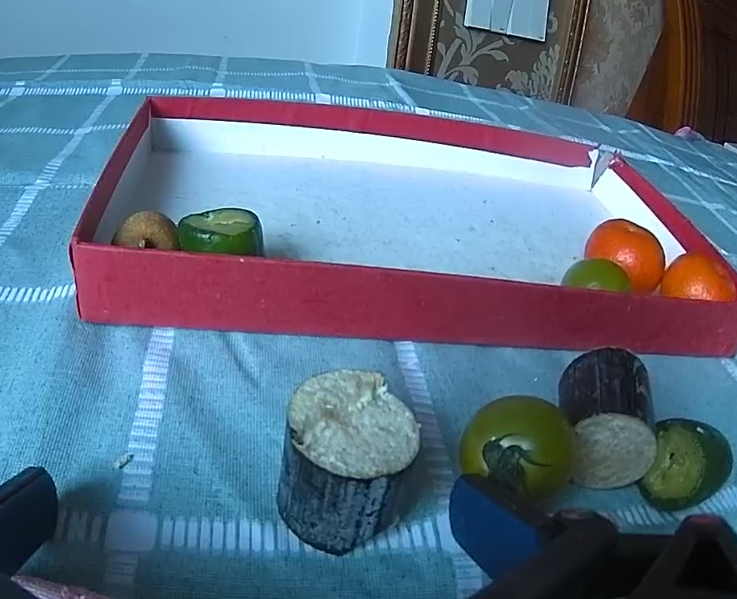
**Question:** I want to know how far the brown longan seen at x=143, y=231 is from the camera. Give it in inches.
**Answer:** 8.2

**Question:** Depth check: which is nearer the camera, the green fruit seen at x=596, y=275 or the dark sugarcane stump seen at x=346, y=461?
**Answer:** dark sugarcane stump

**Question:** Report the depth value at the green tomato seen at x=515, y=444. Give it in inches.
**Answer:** 6.1

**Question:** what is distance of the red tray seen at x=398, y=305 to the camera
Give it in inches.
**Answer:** 8.4

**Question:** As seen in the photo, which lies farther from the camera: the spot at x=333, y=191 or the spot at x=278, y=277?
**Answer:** spot at x=333, y=191

